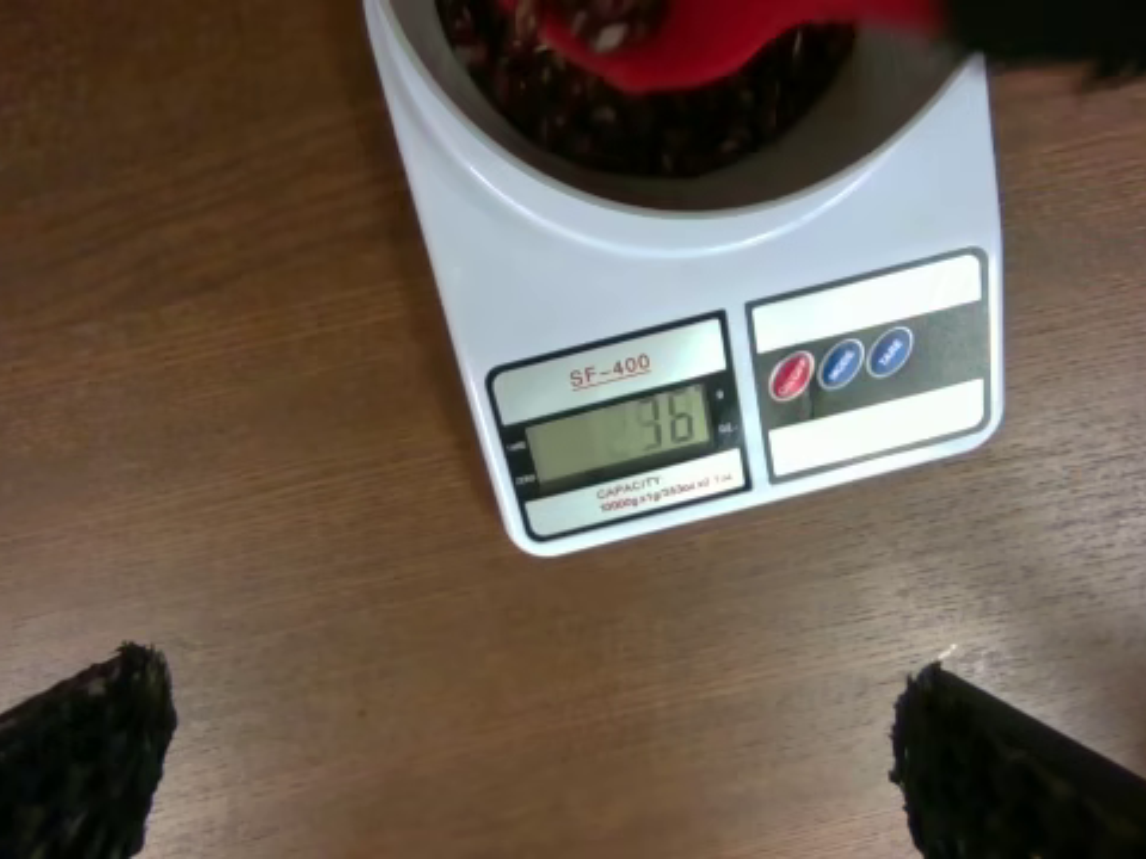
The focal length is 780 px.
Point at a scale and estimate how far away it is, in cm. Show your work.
Location: (724, 325)
Edges: (438, 284), (991, 146)
Size in the image = √((991 − 438)² + (284 − 146)²) = 570 px
Physical size ≈ 15.2 cm
Depth = focal length × physical size / size in the image = 780 × 15.2 / 570 = 20.8 cm
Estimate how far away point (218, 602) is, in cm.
24.8
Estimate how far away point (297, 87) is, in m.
0.214
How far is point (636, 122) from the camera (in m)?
0.177
